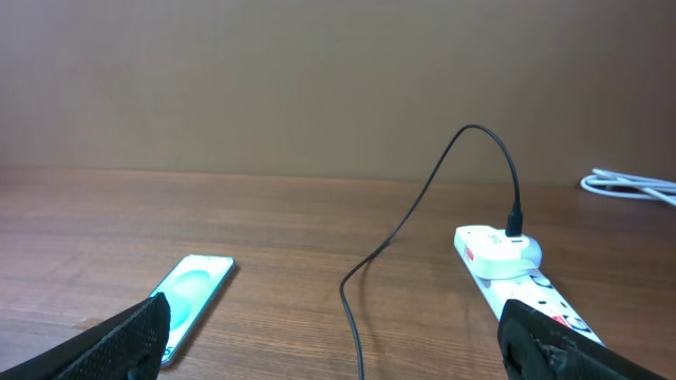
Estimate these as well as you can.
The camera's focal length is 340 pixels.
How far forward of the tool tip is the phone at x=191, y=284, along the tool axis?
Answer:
about 22.3 centimeters
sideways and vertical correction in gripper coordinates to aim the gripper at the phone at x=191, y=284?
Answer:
left 15.8 centimeters, then down 17.9 centimeters
